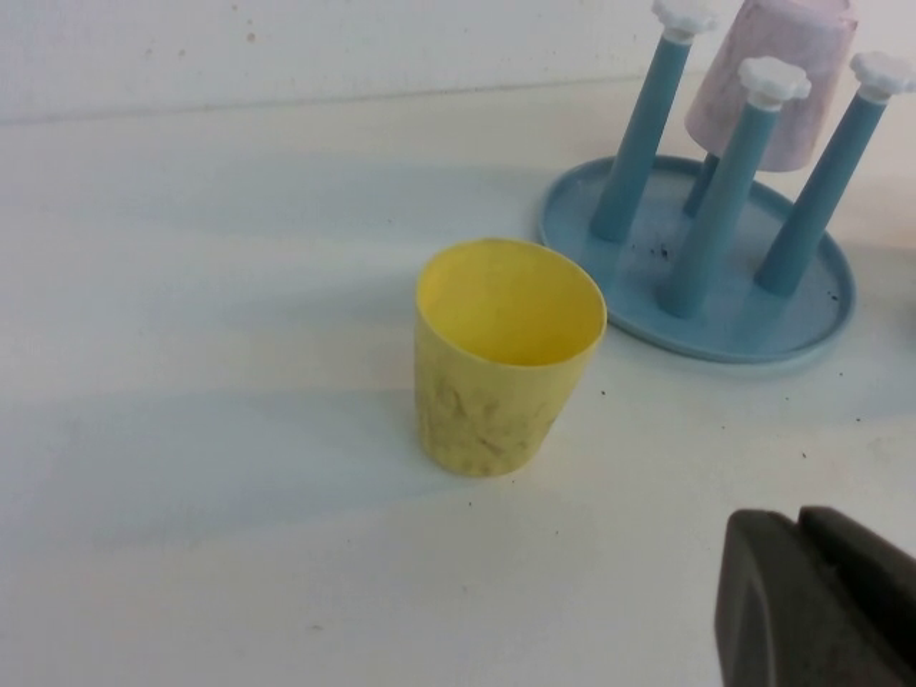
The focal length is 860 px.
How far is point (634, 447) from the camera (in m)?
0.43
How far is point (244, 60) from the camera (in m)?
0.58
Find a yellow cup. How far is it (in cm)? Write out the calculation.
Pixel: (510, 314)
Opposite edges: (510, 241), (510, 471)
Span in the image = 471 - 241 = 230 px
Physical span ~ 10.5 cm
Depth = focal length * physical span / span in the image = 860 * 10.5 / 230 = 39.3 cm
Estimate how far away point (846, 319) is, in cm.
51.2
